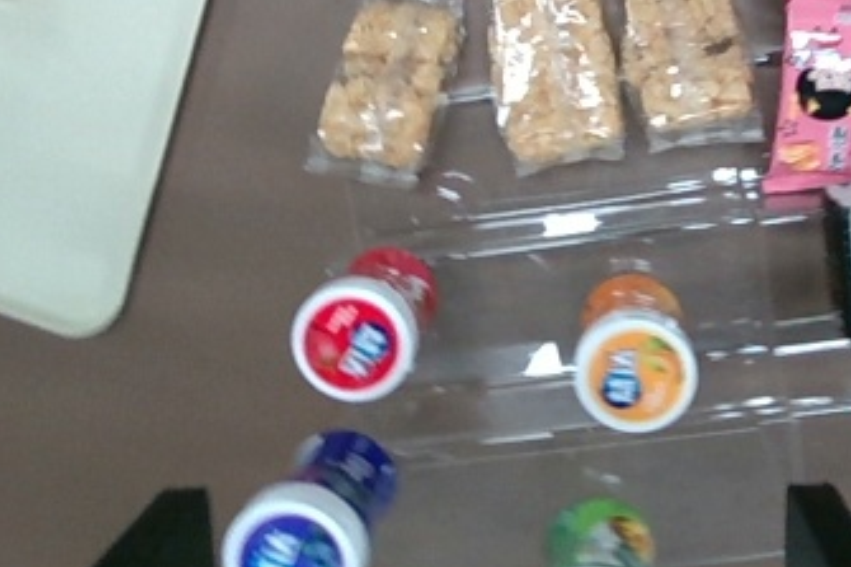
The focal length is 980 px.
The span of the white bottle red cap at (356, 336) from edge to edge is 5.7 cm.
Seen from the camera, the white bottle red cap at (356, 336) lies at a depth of 44.4 cm.
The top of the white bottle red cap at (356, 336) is 17.0 cm above the table.
